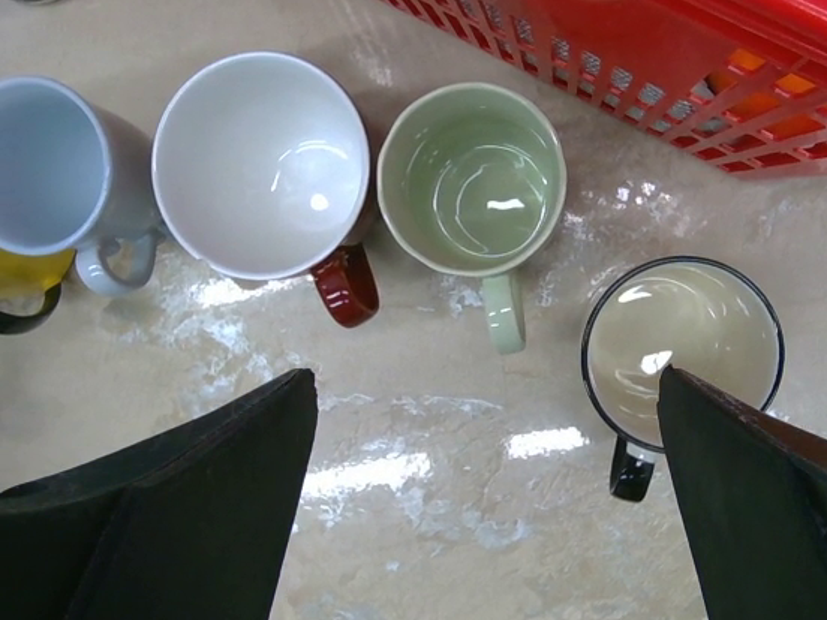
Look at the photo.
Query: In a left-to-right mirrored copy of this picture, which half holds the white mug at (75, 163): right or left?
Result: Right
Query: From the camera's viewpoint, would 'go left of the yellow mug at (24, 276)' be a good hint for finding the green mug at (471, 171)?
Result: No
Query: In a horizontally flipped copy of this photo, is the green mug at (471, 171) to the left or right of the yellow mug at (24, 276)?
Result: Left
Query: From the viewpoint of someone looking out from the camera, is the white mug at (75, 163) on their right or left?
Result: Left
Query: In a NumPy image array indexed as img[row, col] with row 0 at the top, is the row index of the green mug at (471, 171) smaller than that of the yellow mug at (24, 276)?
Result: Yes
